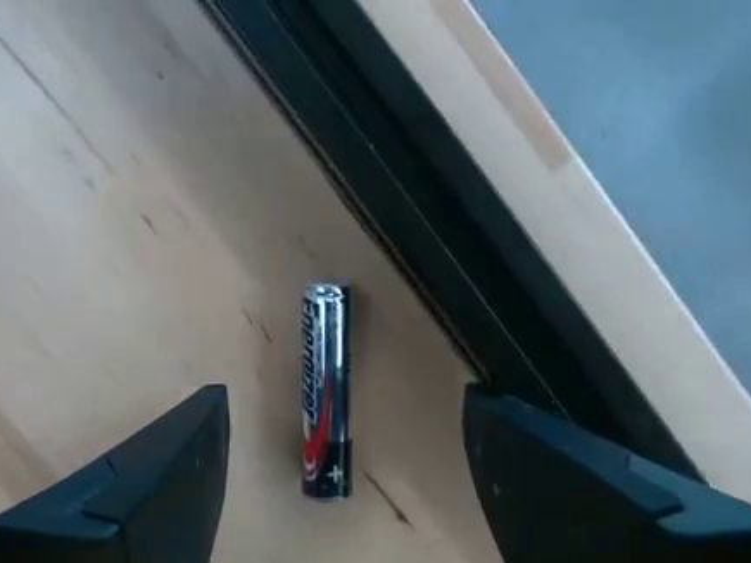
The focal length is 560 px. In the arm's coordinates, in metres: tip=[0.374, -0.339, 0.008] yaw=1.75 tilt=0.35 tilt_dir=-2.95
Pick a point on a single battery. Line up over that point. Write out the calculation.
Single battery: pixel (323, 392)
Where the gripper would land: (354, 404)
Error right in the image ≈ -0.007 m
Error up in the image ≈ 0.002 m
Image right, in the arm's axes = (cos(yaw), sin(yaw)) = (cos(1.75), sin(1.75)) = (-0.178, 0.984)
Image up, in the arm's axes = (-sin(yaw), cos(yaw)) = (-0.984, -0.178)
Move = error right × image right + error up × image up = -0.007 × (-0.178, 0.984) + 0.002 × (-0.984, -0.178) = (-0.001, -0.007) m
Target = tip + move = (0.374, -0.339) + (-0.001, -0.007) = (0.373, -0.346) m
Length of the move = √((-0.001)² + (-0.007)²) = 0.007 m
Lined up to begin with (within 0.02 m)? 0.007 < 0.02, so yes
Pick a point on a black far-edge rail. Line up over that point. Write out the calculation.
Black far-edge rail: pixel (404, 206)
Where the gripper would land: (354, 404)
Error right in the image ≈ 0.009 m
Error up in the image ≈ 0.038 m
Image right, in the arm's axes = (cos(yaw), sin(yaw)) = (cos(1.75), sin(1.75)) = (-0.178, 0.984)
Image up, in the arm's axes = (-sin(yaw), cos(yaw)) = (-0.984, -0.178)
Move = error right × image right + error up × image up = 0.009 × (-0.178, 0.984) + 0.038 × (-0.984, -0.178) = (-0.039, 0.002) m
Target = tip + move = (0.374, -0.339) + (-0.039, 0.002) = (0.335, -0.337) m
Length of the move = √((-0.039)² + 0.002²) = 0.039 m
Lined up to begin with (within 0.02 m)? 0.039 ≥ 0.02, so no
